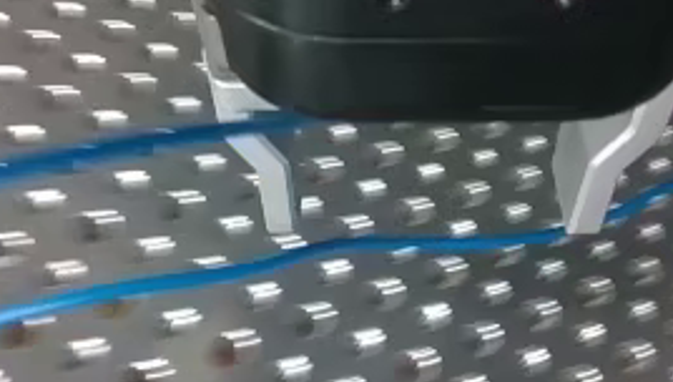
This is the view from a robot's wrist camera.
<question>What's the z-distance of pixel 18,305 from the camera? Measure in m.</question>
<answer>0.17 m.</answer>
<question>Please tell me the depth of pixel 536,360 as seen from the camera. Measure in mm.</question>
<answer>196 mm.</answer>
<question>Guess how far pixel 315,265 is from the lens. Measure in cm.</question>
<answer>19 cm.</answer>
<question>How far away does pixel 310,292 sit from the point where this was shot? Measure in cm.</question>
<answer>19 cm.</answer>
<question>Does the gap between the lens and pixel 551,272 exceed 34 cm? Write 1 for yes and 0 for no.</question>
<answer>0</answer>
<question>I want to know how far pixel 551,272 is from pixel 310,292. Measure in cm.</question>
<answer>7 cm.</answer>
